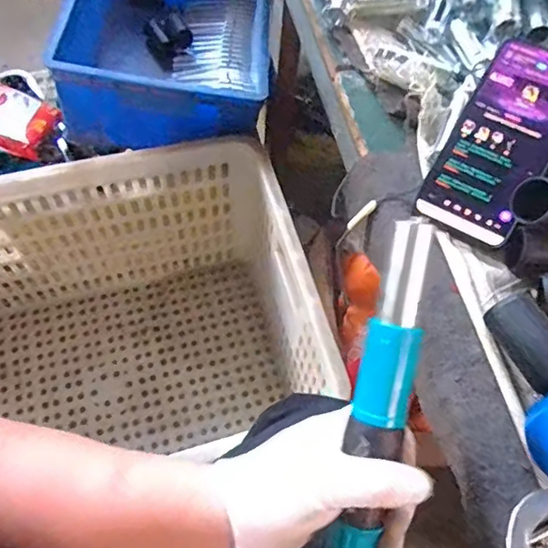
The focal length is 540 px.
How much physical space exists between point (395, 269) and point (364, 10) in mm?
348

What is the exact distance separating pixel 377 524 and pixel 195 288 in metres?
0.808

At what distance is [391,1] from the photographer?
0.533m

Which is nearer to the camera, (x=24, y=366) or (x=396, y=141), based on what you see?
(x=396, y=141)

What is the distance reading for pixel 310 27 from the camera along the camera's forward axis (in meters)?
0.569

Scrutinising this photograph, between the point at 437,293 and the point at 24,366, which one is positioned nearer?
the point at 437,293

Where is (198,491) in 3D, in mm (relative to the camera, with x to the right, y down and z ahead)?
(-44, 126, 305)

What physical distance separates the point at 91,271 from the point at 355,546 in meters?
0.815

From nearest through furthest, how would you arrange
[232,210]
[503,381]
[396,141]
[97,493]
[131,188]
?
[97,493] → [503,381] → [396,141] → [131,188] → [232,210]

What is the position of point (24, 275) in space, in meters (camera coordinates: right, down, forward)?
(-0.448, 0.003, 0.955)

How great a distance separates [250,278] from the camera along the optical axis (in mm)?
1095

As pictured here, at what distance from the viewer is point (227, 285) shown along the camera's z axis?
1086 millimetres

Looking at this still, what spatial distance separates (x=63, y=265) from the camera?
0.965 m

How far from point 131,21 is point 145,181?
1.164ft

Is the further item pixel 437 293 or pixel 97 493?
pixel 437 293

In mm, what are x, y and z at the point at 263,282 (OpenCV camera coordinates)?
(-21, 17, 1069)

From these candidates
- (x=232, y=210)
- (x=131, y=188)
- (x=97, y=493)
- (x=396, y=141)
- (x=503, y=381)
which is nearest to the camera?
(x=97, y=493)

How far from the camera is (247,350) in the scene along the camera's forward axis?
1.016 meters

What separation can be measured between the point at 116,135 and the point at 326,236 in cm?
35.3

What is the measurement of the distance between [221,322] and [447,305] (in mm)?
694

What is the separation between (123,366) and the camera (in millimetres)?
995

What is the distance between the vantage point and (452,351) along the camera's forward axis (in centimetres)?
38.4

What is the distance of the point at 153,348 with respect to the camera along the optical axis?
101.7 centimetres
